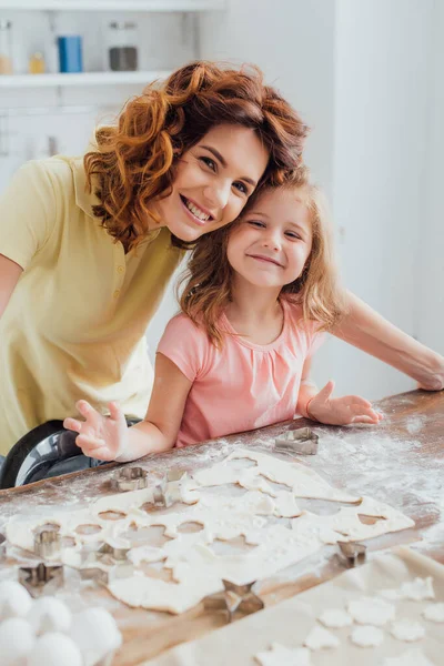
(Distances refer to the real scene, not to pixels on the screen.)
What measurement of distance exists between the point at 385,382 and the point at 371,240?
0.53m

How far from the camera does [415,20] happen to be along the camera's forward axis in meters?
2.58

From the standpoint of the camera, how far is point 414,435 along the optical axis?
1.35 meters

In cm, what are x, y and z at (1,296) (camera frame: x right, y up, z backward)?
(-36, 6, -131)

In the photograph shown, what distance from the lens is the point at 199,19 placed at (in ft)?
9.84

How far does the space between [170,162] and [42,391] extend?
21.5 inches

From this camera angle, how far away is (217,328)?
141 centimetres

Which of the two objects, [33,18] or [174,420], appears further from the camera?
[33,18]

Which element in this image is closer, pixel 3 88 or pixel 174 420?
pixel 174 420

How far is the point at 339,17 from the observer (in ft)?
7.93

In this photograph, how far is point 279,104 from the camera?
1.33m

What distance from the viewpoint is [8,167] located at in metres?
2.77

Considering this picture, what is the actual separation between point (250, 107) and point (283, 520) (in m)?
0.64

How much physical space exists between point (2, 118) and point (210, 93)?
165cm

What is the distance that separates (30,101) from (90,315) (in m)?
1.57

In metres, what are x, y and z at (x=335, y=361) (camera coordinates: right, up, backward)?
(0.39, -0.10, -2.74)

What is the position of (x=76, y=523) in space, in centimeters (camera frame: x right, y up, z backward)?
(-19, -24, -103)

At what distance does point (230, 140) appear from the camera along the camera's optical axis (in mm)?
1297

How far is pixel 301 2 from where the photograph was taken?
2.53m

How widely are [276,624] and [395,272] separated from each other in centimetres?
211
